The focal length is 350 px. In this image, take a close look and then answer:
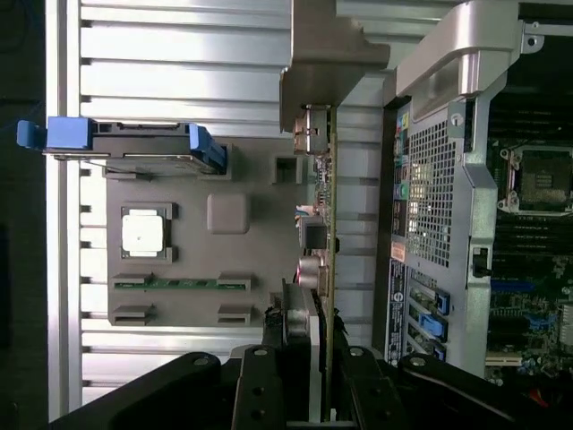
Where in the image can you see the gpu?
(324, 207)

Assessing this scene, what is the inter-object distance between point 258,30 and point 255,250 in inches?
9.46

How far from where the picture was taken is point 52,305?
15.47 inches

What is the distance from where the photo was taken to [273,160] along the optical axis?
1.128 feet

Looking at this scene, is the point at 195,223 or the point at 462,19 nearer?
the point at 462,19

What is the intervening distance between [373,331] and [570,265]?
9.09 inches

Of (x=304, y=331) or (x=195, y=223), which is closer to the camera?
(x=304, y=331)

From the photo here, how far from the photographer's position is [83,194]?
39.1cm

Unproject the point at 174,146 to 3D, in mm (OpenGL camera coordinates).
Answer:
(-75, 49, -235)

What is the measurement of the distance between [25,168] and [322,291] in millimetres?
1558

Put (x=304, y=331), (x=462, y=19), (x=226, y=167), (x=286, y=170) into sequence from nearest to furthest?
(x=304, y=331) → (x=462, y=19) → (x=226, y=167) → (x=286, y=170)

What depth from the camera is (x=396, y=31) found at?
38.5 cm

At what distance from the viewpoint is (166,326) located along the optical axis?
0.390 metres

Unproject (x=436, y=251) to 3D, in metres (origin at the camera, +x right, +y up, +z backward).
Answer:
(0.120, -0.026, -0.279)

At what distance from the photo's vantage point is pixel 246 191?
1.265ft

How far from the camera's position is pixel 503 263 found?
1.258 feet

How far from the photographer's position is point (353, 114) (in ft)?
1.280

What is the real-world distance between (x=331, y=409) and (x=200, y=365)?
4.7cm
